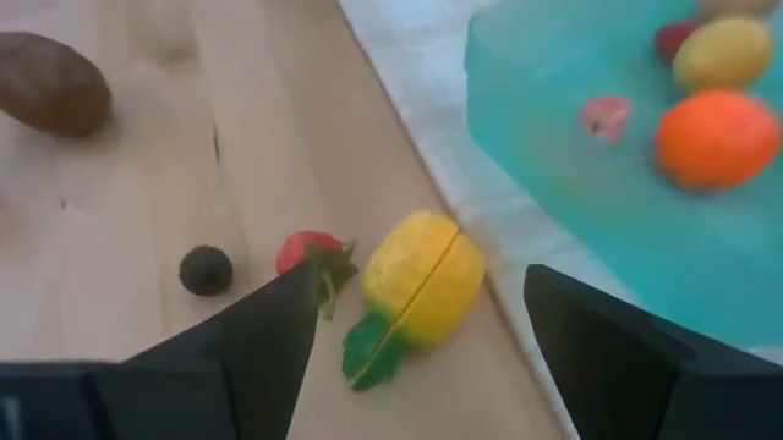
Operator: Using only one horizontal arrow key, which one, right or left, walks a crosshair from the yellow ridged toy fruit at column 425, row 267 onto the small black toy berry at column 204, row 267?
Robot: left
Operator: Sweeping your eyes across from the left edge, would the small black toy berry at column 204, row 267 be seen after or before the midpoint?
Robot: before
